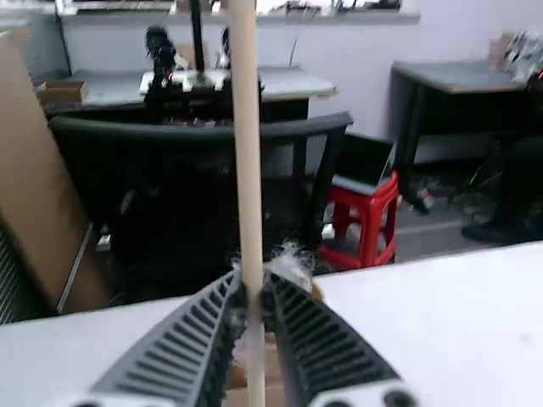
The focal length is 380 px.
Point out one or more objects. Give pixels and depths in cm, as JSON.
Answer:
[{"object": "chopstick", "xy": [244, 127], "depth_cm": 10.4}]

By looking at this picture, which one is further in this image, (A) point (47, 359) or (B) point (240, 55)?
(A) point (47, 359)

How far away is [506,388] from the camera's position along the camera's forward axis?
0.400 m

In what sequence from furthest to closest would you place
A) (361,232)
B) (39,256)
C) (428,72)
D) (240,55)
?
1. (428,72)
2. (361,232)
3. (39,256)
4. (240,55)

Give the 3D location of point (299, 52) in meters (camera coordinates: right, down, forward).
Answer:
(0.170, -0.906, 2.296)

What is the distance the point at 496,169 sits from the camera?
2.303 metres

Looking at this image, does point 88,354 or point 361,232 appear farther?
point 361,232

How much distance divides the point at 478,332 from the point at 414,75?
210.6 cm

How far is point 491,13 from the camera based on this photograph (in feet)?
7.980

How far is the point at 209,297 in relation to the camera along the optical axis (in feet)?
0.364

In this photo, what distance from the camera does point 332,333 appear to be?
0.096 meters

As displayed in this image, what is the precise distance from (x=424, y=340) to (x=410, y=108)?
224.1 centimetres

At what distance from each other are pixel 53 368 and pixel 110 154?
36.2cm

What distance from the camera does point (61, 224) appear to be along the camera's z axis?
132.4 cm

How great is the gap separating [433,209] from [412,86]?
2.594ft

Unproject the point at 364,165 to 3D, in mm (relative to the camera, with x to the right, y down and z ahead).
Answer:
(395, -165, 1629)

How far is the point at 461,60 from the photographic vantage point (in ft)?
8.349

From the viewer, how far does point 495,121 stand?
2577mm
